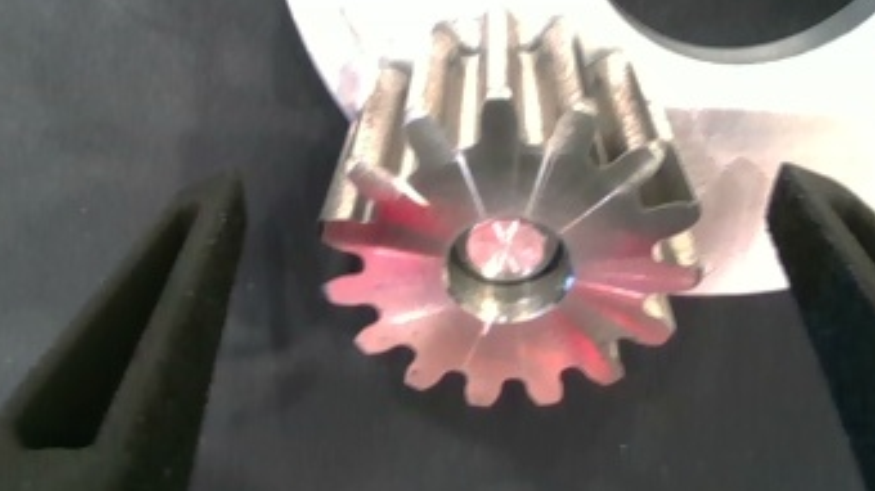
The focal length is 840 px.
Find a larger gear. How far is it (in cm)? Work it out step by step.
Position in the image: (513, 212)
Edges: (324, 217), (692, 202)
Size in the image = √((692 - 324)² + (217 - 202)²) = 368 px
True size ≈ 4.6 cm
Depth = focal length × true size / size in the image = 840 × 4.6 / 368 = 10.5 cm
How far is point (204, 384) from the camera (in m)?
0.11
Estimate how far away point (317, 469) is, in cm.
19.2
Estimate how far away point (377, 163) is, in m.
0.10
